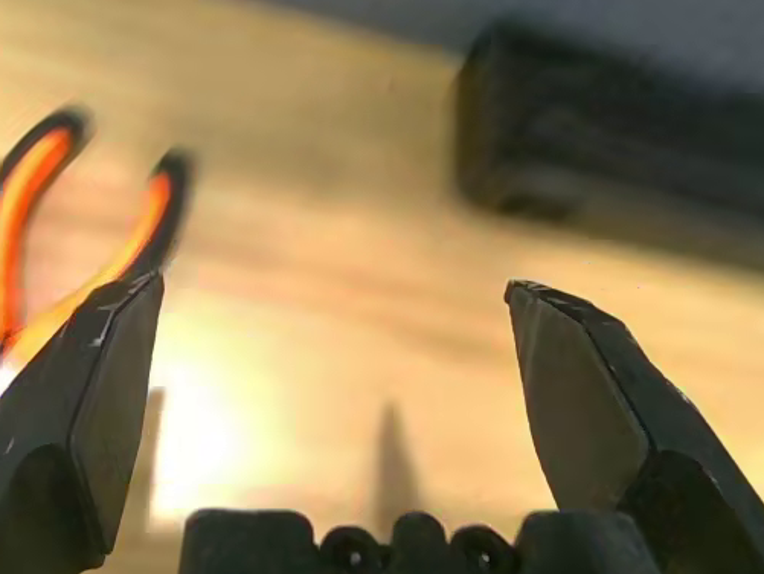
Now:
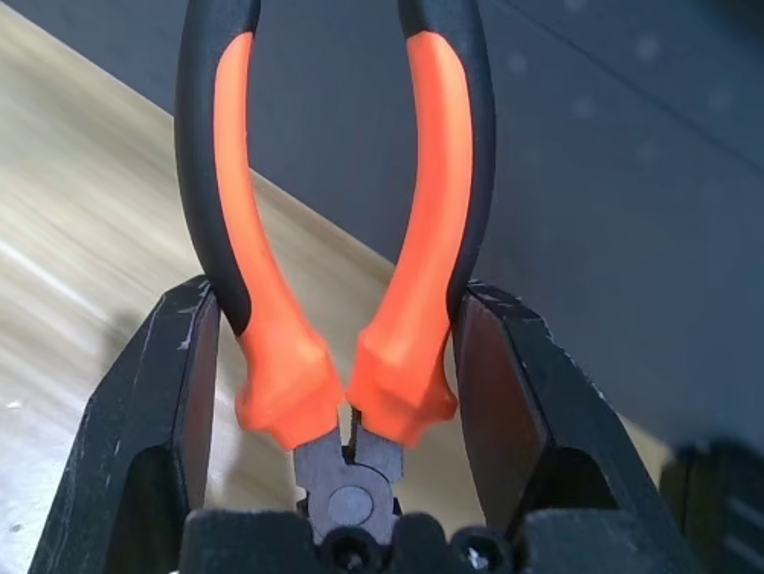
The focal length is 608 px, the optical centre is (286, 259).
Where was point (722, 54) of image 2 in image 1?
out of view
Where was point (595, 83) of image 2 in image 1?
out of view
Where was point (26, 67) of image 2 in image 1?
out of view
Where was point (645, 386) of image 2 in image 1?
[387, 22]
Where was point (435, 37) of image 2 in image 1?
moved
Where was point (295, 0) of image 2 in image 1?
out of view
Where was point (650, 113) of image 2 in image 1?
out of view
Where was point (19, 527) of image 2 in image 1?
out of view
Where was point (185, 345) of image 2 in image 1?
on the gripper
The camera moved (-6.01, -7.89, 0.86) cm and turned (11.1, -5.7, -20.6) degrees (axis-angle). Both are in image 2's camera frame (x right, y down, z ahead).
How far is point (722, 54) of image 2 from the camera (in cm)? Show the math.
Same point in image 1: out of view, so can't triangulate
Estimated depth ~ 16.0 cm
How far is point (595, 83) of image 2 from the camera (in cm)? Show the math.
Same point in image 1: out of view, so can't triangulate
Estimated depth ~ 18.2 cm
